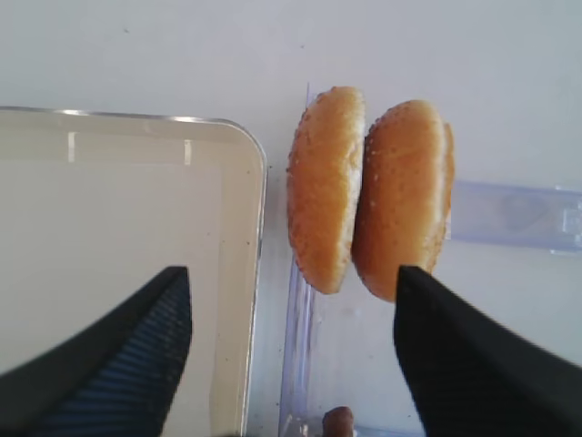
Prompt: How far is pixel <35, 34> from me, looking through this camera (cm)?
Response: 29.3 cm or so.

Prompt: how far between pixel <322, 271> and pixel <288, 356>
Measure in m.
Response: Roughly 0.116 m in a straight line.

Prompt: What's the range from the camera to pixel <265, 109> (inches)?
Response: Roughly 10.8 in.

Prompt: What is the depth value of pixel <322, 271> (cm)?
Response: Roughly 17.9 cm from the viewpoint.

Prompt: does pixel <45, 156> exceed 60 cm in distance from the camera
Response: no

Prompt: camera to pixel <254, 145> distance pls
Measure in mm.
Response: Somewhere near 260 mm.

